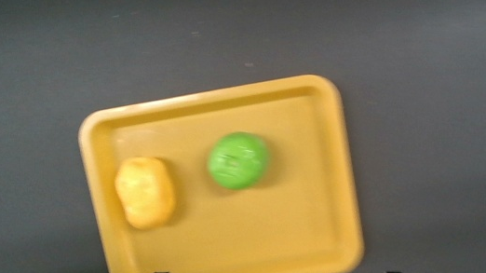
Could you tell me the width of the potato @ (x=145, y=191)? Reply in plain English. A gripper closing on the potato @ (x=145, y=191) needs an opening of about 6.7 centimeters.
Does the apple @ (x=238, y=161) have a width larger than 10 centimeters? no
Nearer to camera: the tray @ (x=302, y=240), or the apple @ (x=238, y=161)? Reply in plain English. For the tray @ (x=302, y=240) versus the apple @ (x=238, y=161), closer to the camera is the apple.
